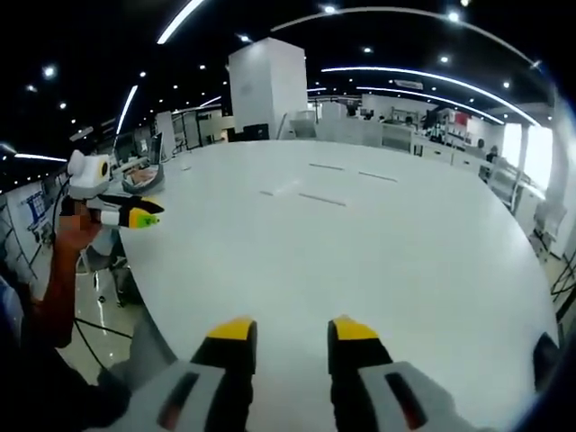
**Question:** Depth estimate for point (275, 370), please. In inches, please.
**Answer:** 4.6

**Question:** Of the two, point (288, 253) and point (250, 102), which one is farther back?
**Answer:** point (250, 102)

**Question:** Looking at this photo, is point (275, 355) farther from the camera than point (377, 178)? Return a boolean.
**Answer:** false

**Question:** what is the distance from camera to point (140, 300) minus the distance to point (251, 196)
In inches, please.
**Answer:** -9.1

